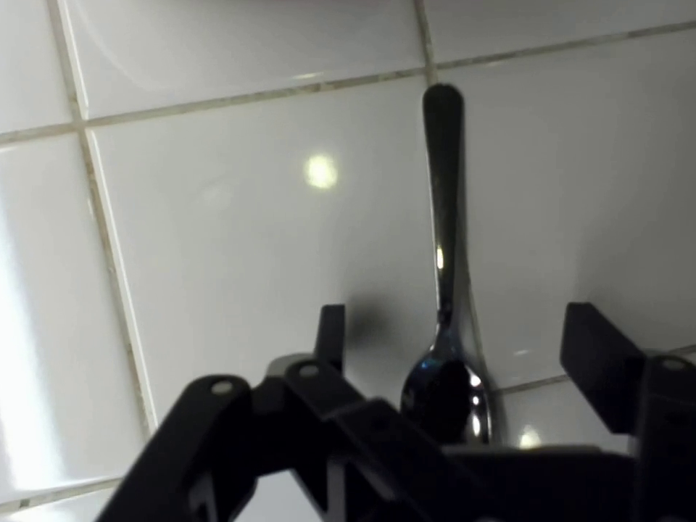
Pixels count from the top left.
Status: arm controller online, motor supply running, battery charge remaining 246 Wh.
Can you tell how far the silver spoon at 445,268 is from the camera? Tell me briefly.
Somewhere near 0.173 metres.
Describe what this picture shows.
A shiny metal spoon lies on a white tiled surface, with the dark jaws of a gripper in the foreground.
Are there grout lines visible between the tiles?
Yes, grout lines run between the tiles.
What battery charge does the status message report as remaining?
The remaining battery charge is 246 Wh.
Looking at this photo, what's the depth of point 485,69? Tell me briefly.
Estimated at 0.174 metres.
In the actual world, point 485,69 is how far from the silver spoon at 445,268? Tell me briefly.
Looks like 0.066 metres.
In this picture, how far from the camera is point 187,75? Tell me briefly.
It's 0.168 metres away.
